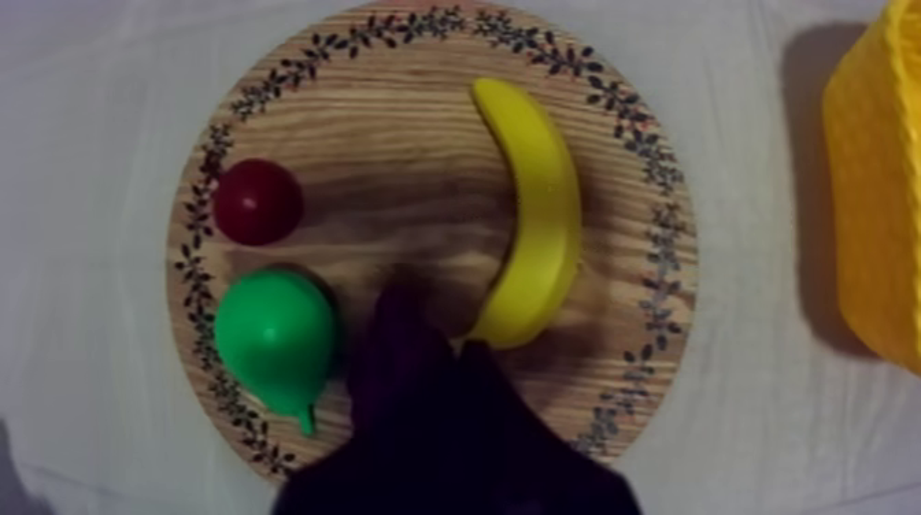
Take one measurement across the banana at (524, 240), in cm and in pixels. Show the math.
Actual span: about 12.6 cm
Opposite edges: (523, 344), (527, 92)
Span in the image = sqrt((527 - 523)^2 + (344 - 92)^2) = 252 px
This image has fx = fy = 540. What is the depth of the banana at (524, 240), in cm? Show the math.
Depth = focal length * actual span / span in the image = 540 * 12.6 / 252 = 27.0 cm
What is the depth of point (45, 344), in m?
0.298
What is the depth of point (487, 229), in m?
0.280
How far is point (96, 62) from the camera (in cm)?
30.1
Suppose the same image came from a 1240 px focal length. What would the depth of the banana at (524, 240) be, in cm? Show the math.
Depth = focal length * actual span / span in the image = 1240 * 12.6 / 252 = 62.0 cm
